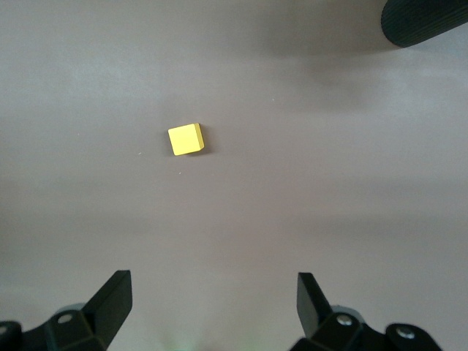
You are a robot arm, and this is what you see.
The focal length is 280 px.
the yellow block - width ... 5.6cm.
the yellow block depth from viewpoint ... 51.3cm.
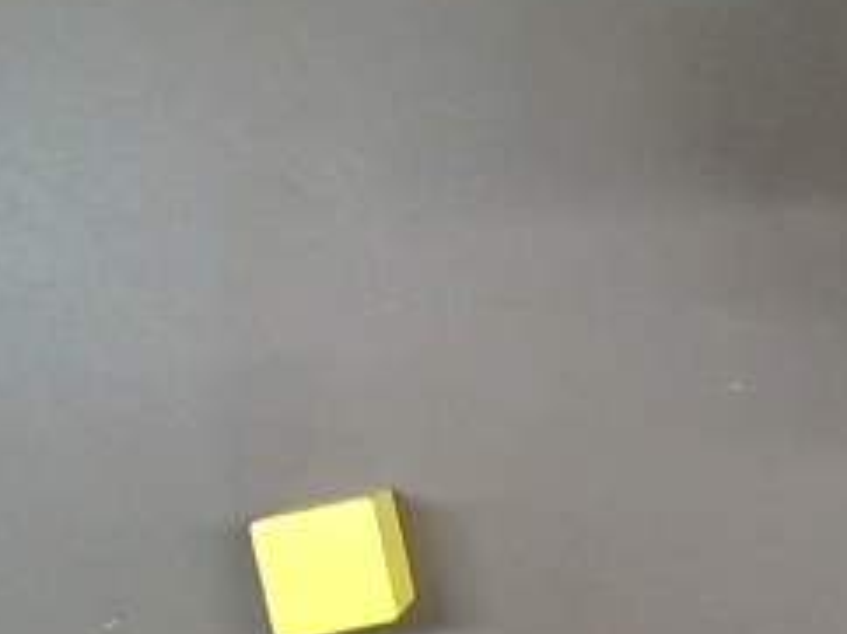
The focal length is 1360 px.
the yellow block depth from viewpoint ... 52.6cm.
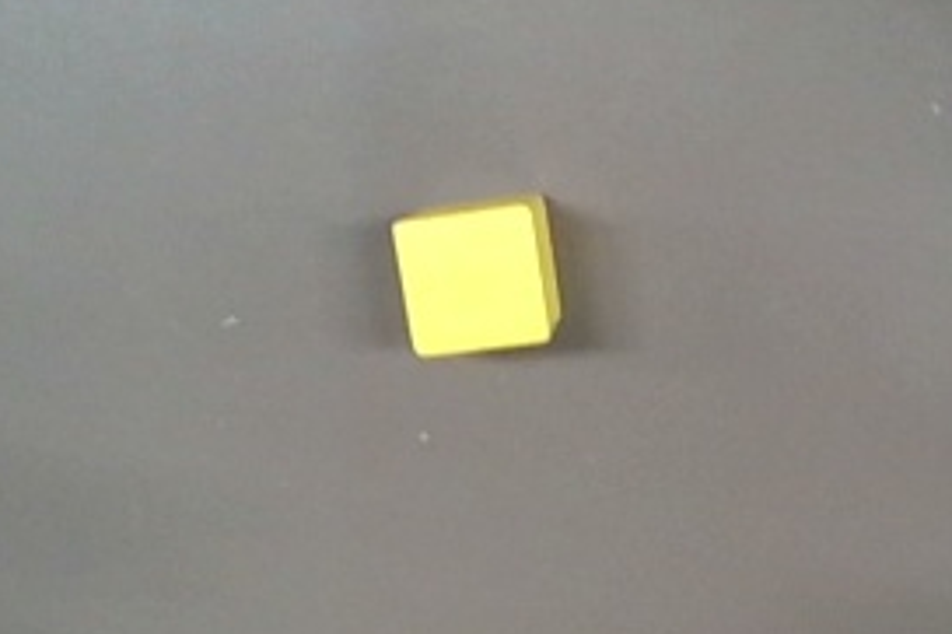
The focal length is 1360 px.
the yellow block depth from viewpoint ... 48.2cm.
